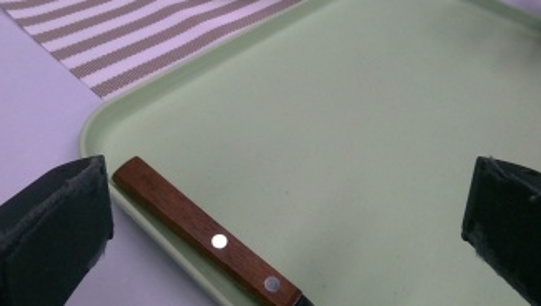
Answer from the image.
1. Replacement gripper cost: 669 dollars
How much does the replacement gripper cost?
The replacement gripper costs 669 dollars.
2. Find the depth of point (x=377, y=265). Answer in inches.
From the lens, point (x=377, y=265) is about 6.6 inches away.
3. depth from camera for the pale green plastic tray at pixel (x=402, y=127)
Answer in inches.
In this image, the depth of the pale green plastic tray at pixel (x=402, y=127) is roughly 9.1 inches.
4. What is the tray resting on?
The tray is on a pale, lilac-looking surface, next to a striped cloth or mat.
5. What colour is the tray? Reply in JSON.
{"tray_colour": "pale green"}
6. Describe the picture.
A utensil with a brown wooden handle lies along the edge of a pale green tray, with a striped cloth or mat behind it and two dark gripper fingers at the sides.
